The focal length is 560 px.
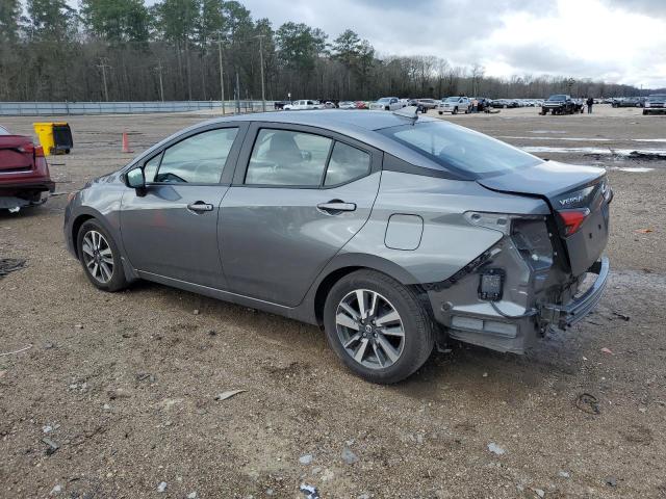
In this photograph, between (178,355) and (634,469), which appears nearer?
(634,469)

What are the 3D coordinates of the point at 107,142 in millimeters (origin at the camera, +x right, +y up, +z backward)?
(-9599, 4545, -23734)

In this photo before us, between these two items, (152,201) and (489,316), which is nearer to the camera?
(489,316)

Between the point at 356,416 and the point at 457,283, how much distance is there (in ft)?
3.19

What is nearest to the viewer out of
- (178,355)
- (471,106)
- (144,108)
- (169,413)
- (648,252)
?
(169,413)

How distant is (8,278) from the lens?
18.9 ft

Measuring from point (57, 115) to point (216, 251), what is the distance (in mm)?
69120

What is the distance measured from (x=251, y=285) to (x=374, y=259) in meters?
1.10

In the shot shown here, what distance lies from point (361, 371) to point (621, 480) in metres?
1.54

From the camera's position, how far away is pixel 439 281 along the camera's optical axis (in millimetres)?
3137

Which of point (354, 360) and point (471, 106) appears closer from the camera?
point (354, 360)

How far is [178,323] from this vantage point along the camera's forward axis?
4.55 m

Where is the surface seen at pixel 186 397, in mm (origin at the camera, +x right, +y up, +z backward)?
(-906, -919, -3451)

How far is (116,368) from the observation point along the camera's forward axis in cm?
380

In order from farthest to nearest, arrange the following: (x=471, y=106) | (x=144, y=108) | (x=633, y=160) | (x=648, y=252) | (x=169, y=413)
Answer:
(x=144, y=108) → (x=471, y=106) → (x=633, y=160) → (x=648, y=252) → (x=169, y=413)

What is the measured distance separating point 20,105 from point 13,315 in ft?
241

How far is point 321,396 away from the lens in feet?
11.4

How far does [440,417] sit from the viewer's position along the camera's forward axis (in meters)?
3.23

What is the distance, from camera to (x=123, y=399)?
11.2 ft

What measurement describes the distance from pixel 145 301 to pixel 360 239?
2.53m

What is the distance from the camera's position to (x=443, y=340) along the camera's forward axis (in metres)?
3.34

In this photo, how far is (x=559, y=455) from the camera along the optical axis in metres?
2.88

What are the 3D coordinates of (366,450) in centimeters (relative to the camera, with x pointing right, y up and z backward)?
(18, -106, -294)
